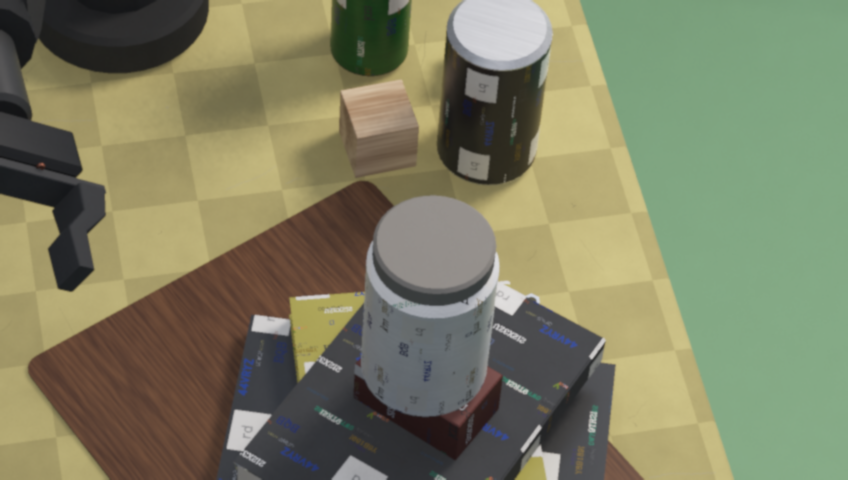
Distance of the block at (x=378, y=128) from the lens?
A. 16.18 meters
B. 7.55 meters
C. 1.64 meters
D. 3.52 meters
C. 1.64 meters
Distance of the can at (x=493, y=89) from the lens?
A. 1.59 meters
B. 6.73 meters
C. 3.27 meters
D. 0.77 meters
A. 1.59 meters
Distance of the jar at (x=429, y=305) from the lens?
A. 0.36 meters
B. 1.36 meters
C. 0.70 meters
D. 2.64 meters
B. 1.36 meters
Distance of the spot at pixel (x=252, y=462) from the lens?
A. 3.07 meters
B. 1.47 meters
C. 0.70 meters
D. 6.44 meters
B. 1.47 meters
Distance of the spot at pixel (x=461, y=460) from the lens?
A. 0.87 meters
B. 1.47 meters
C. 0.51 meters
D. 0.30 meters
B. 1.47 meters
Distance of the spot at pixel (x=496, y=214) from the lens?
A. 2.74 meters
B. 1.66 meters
B. 1.66 meters
